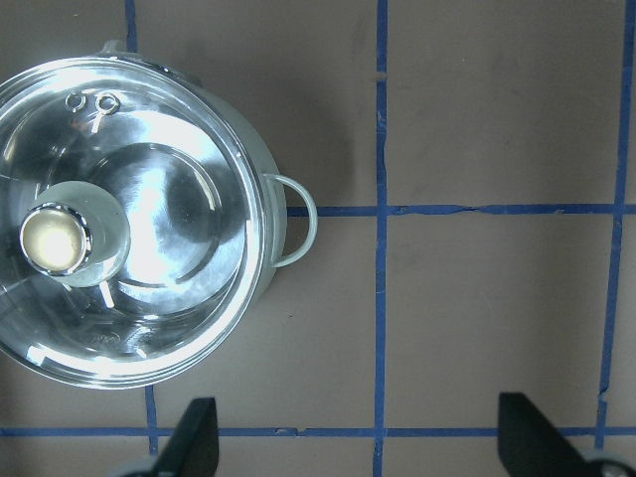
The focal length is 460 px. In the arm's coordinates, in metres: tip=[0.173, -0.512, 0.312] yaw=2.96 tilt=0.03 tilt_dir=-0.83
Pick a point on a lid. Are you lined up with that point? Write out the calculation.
Lid: pixel (104, 121)
Where the gripper would land: (341, 273)
Offset right in the picture ≈ -0.198 m
Offset up in the picture ≈ 0.143 m
Picture right, in the arm's axes = (cos(yaw), sin(yaw)) = (cos(2.96), sin(2.96)) = (-0.984, 0.181)
Picture up, in the arm's axes = (-sin(yaw), cos(yaw)) = (-0.181, -0.984)
Move = offset right · picture right + offset up · picture up = -0.198 · (-0.984, 0.181) + 0.143 · (-0.181, -0.984) = (0.169, -0.177) m
Target = tip + move = (0.173, -0.512) + (0.169, -0.177) = (0.342, -0.689) m
Length of the move = √(0.169² + (-0.177)²) = 0.245 m
Lined up (within 0.02 m)? 0.245 ≥ 0.02, so no
